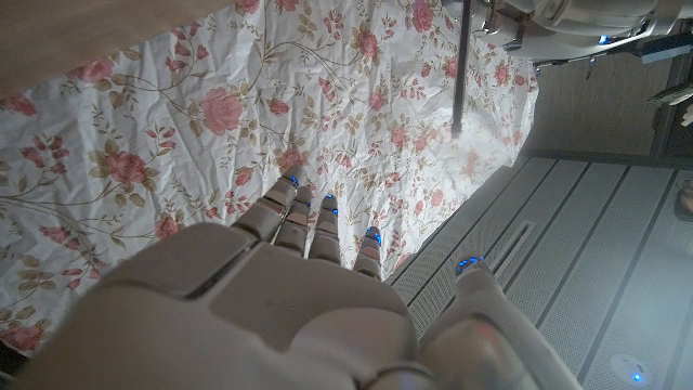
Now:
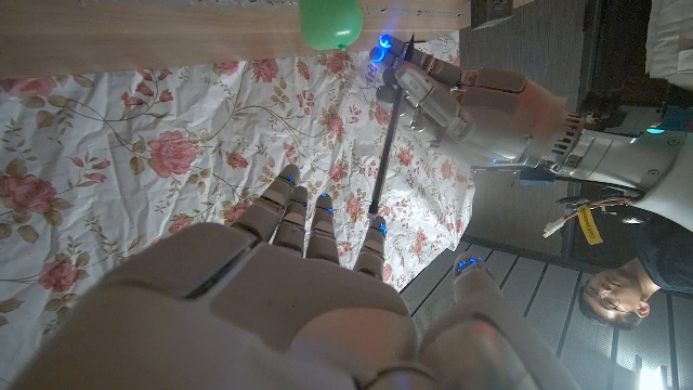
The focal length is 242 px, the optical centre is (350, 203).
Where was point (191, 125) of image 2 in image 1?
[230, 78]
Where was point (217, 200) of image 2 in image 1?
[269, 150]
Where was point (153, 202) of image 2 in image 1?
[217, 159]
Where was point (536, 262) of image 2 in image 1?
[614, 166]
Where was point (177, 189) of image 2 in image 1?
[233, 144]
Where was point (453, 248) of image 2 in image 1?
[510, 164]
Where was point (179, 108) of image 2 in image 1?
[215, 63]
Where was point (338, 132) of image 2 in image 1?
[373, 54]
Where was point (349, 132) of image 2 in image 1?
[385, 51]
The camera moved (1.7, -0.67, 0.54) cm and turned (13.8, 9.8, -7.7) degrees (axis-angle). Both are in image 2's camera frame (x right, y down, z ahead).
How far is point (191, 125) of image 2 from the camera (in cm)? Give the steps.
Same point in image 1: (230, 78)
Lens distortion: small, but non-square pixels can throw off triangulation
Depth ≈ 48.9 cm
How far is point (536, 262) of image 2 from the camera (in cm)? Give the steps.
Same point in image 1: (614, 166)
Lens distortion: small
Without the rotation = (614, 166) rotated by (-13.8, -9.8, 7.7) degrees = (537, 254)
Disparity in y = 254 − 262 = -8 px, too small to triangulate
Depth ≈ 205.7 cm
